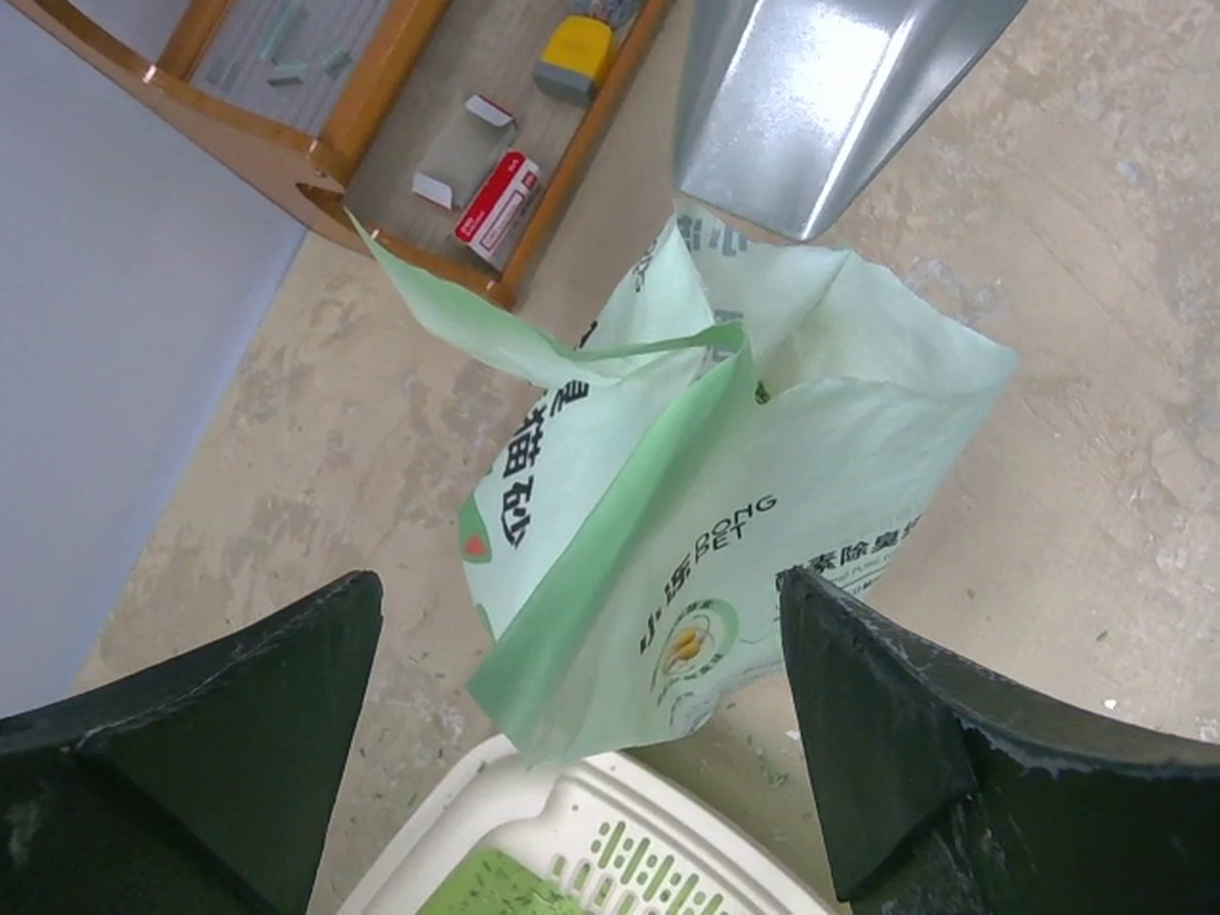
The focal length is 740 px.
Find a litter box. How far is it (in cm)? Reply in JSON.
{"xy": [599, 837], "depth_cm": 35.1}
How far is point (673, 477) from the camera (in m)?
0.175
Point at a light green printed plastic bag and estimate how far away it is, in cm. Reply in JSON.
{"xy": [765, 408], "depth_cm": 20.9}
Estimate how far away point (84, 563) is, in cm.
52.9
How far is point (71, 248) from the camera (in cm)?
43.6
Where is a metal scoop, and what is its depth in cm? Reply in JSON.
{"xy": [803, 94], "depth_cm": 22.2}
